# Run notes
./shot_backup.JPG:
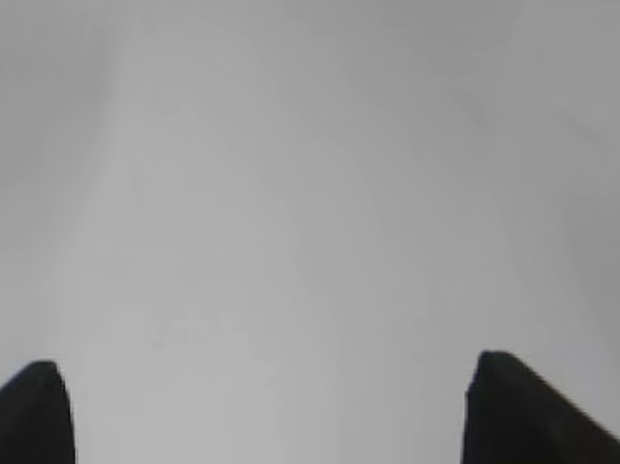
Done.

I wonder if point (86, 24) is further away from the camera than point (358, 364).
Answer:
Yes.
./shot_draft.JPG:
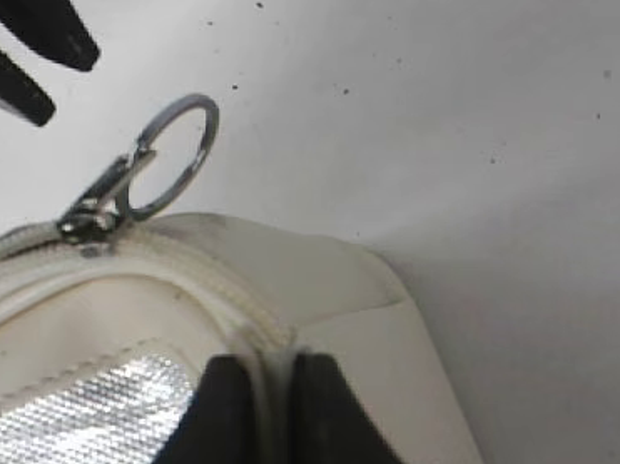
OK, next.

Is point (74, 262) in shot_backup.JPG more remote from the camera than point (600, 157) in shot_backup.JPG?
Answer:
No.
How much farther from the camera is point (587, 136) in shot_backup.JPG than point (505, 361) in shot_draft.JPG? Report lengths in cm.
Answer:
25.4
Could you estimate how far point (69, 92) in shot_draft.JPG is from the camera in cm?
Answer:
28.6
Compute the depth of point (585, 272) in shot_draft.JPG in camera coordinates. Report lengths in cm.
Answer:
22.8
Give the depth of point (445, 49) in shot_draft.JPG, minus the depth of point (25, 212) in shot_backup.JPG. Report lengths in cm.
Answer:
-17.2
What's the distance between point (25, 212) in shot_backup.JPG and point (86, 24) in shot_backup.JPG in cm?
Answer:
15.0
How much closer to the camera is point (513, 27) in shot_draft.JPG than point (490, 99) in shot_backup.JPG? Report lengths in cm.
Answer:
26.2
